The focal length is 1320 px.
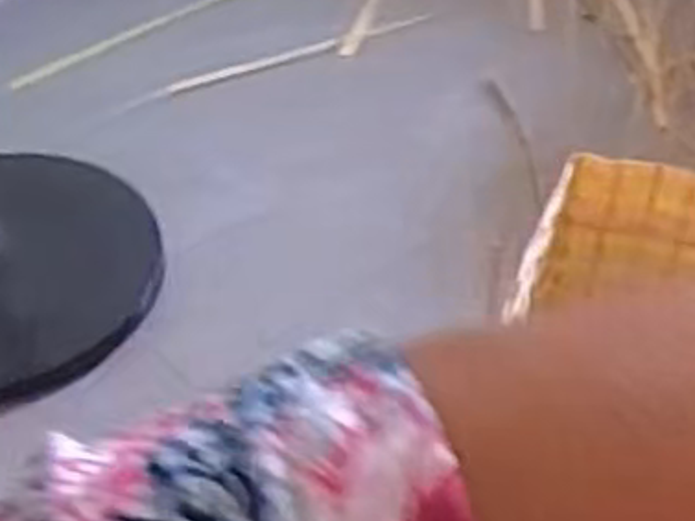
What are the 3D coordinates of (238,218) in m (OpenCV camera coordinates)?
(-0.126, -0.049, 1.519)

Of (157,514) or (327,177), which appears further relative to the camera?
(327,177)

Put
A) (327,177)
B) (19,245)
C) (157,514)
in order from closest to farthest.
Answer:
1. (157,514)
2. (19,245)
3. (327,177)

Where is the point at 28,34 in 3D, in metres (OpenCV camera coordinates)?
(-0.409, -0.291, 1.669)

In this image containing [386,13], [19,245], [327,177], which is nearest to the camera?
[19,245]

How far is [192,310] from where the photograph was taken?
1.34 m

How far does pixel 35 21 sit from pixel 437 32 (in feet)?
1.73

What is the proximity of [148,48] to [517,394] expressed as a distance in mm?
1587

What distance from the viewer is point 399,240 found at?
4.721ft

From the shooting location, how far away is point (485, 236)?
1.43 meters

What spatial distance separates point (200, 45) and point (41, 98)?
0.722 feet

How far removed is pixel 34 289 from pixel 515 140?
58.9cm

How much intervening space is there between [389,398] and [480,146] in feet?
4.62

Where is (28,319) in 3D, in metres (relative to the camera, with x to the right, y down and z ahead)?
(-0.339, 0.063, 1.381)

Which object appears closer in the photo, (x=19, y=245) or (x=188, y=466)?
(x=188, y=466)

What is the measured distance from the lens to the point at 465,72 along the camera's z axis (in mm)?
1687

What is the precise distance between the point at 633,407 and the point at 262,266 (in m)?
1.25

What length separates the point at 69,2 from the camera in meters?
1.72

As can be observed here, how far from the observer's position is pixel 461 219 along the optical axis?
1453mm

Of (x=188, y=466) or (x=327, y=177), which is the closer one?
(x=188, y=466)

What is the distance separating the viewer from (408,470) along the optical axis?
17.5cm

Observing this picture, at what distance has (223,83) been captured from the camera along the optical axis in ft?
5.52

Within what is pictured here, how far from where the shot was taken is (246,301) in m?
1.36
